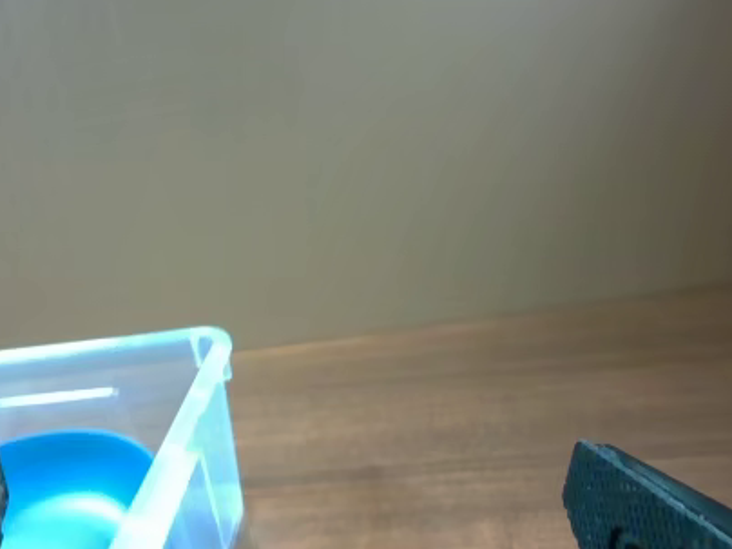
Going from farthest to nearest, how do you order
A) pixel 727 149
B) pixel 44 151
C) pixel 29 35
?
pixel 727 149, pixel 44 151, pixel 29 35

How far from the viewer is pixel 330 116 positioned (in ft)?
1.889

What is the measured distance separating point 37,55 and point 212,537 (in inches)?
18.62

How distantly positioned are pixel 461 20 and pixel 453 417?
357mm

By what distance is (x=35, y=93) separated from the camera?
54.9cm

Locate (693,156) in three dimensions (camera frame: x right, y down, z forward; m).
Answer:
(0.320, -0.117, 0.611)

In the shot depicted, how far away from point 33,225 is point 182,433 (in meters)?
0.427

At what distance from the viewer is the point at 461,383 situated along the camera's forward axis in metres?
0.552

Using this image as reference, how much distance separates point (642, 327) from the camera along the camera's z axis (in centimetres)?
60.1

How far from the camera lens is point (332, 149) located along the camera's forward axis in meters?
0.588

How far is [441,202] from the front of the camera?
0.616 meters

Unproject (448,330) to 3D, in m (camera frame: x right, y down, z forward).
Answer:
(0.086, 0.060, 0.648)

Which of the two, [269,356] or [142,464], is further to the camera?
[269,356]

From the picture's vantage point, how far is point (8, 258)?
0.616m

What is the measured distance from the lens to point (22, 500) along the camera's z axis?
15.69 inches

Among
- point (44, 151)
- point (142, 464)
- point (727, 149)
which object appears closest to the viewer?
point (142, 464)

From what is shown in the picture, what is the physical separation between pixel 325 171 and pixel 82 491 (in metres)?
0.362

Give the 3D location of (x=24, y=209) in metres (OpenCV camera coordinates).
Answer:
(-0.369, -0.070, 0.595)

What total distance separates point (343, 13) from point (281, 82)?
0.085 metres

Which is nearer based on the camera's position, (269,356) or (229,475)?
(229,475)

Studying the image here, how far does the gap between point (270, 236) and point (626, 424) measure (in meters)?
0.366

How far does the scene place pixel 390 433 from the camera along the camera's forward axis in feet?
1.630

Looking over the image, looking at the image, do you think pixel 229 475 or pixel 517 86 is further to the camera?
pixel 517 86
